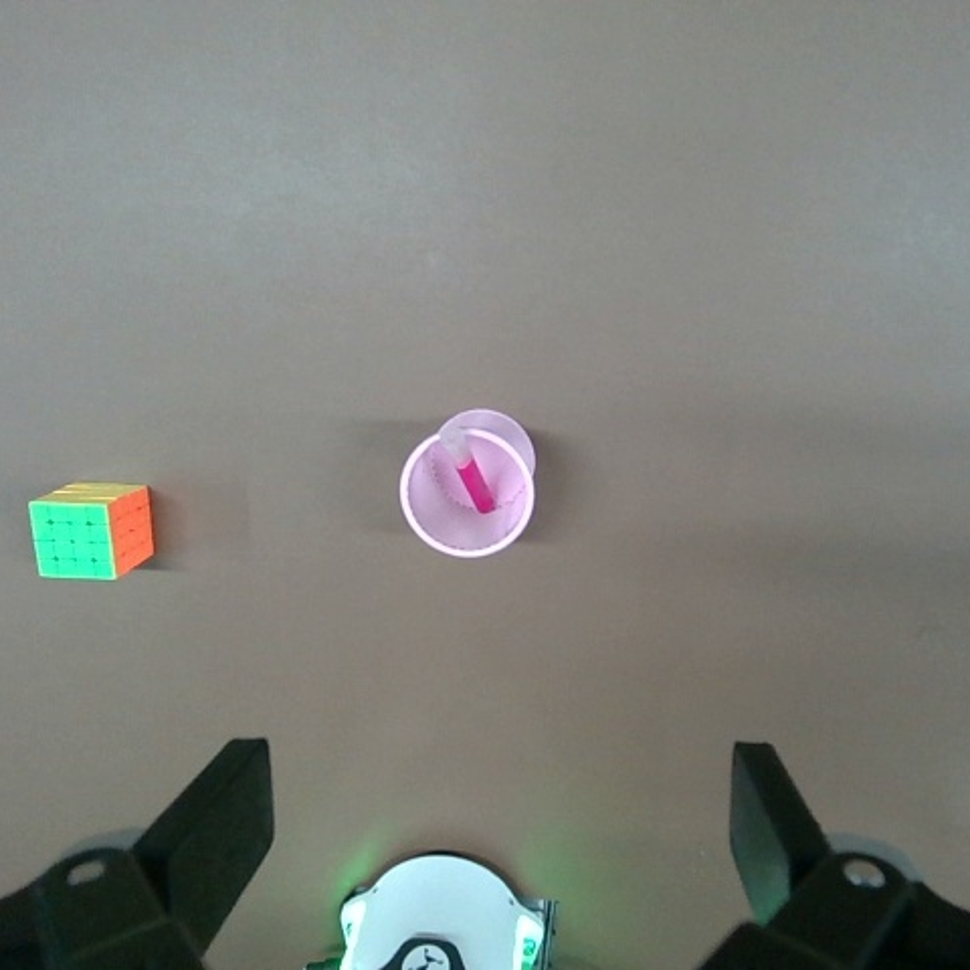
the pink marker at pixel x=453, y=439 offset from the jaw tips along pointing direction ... 35.2 cm
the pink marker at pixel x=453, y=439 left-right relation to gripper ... left
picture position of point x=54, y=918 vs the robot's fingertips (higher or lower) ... lower
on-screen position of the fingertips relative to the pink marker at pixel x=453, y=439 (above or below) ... below
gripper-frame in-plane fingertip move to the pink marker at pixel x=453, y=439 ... 5.4 cm to the left, then 6.7 cm up
